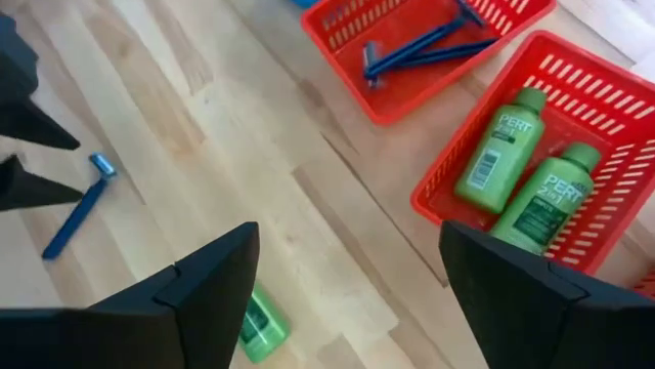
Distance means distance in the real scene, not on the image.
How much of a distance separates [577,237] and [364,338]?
0.170 metres

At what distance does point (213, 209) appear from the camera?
12.11 inches

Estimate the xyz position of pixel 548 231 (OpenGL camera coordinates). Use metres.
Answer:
(0.156, -0.033, -0.231)

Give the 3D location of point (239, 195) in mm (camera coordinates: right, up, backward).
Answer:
(-78, -11, -306)

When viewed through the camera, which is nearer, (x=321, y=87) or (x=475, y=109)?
(x=475, y=109)

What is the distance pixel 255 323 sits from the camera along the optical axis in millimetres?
259

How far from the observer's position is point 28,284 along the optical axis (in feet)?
1.076

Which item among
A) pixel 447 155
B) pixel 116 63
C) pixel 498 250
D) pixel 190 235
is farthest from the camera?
pixel 116 63

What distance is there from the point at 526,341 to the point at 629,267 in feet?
0.829

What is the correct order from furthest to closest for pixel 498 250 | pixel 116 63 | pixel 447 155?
pixel 116 63
pixel 447 155
pixel 498 250

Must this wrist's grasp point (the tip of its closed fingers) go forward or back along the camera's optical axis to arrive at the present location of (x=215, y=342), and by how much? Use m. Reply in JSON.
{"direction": "back", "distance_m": 0.036}

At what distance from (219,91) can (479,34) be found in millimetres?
246

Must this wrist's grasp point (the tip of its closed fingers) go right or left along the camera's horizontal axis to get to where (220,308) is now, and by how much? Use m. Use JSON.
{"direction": "left", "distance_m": 0.035}

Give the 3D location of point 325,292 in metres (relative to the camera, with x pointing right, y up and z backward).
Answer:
(0.000, -0.091, -0.277)

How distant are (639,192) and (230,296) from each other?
0.245 meters

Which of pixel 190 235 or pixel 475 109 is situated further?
pixel 190 235

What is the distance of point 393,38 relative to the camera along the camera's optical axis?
302 millimetres

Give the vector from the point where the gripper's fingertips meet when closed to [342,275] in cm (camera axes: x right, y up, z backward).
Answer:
(0.4, -5.8, -16.8)

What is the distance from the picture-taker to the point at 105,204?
0.328 meters

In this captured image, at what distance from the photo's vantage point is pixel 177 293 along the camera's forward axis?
0.061m

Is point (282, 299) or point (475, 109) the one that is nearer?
point (475, 109)

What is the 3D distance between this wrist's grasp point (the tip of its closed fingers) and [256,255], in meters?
0.033

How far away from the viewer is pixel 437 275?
0.868 feet

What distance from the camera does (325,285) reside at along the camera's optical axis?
27.8cm

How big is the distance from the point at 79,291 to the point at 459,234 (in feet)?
1.195

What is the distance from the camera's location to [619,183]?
222mm

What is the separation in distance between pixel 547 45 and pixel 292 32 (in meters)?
0.217
